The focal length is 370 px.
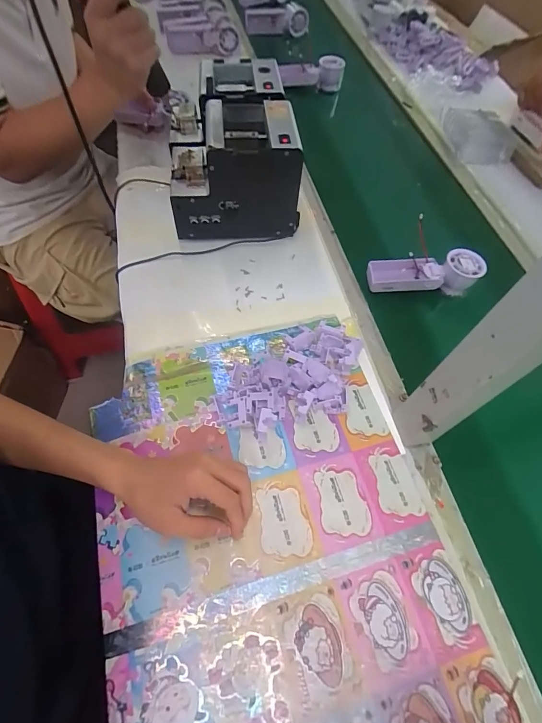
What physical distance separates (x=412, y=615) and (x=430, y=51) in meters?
1.214

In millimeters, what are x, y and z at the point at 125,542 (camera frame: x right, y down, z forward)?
(-147, 182, 370)

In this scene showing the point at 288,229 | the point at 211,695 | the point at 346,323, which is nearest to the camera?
the point at 211,695

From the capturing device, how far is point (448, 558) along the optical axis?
1.223 feet

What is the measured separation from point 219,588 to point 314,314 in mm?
341

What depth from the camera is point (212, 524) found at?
0.349m

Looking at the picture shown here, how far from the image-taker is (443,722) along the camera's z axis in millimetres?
314

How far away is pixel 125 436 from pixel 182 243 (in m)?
0.317

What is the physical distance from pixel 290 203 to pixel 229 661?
0.555 metres

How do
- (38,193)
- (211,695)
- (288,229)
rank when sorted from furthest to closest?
(38,193)
(288,229)
(211,695)

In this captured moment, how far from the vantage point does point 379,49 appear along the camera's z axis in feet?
3.529

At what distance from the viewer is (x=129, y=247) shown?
57.6 centimetres

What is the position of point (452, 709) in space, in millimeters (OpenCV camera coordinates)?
(157, 301, 318)

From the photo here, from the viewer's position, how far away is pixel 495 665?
0.333 metres

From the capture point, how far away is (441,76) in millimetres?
837

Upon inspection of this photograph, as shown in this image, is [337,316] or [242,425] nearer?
[242,425]

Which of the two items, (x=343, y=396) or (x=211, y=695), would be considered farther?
(x=343, y=396)

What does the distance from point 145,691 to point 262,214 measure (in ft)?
1.847

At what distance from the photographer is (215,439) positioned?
423 millimetres

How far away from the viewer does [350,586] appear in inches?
14.13

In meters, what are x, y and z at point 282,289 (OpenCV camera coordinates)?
(0.016, -0.105, 0.537)

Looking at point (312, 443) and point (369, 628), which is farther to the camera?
point (312, 443)

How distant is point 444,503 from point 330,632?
0.587 feet
